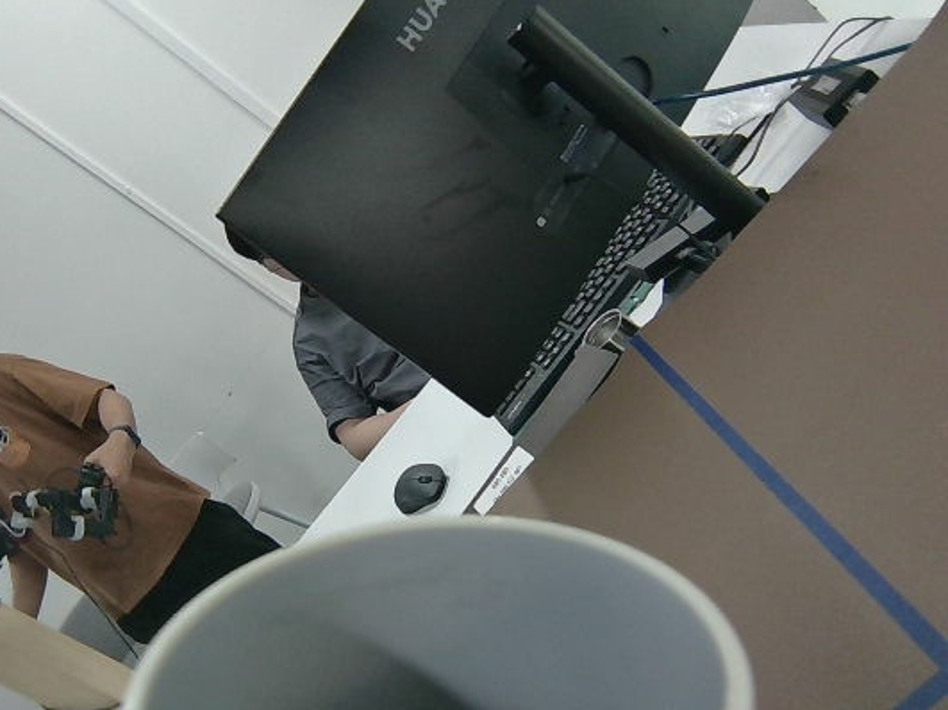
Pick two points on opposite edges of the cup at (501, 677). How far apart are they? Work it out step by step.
Actual size ≈ 8.8 cm
Edges: (134, 677), (750, 677)
Apparent size = 750 − 134 = 616 px
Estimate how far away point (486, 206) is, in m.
0.752
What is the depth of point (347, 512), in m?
1.418
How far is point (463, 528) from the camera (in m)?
0.151
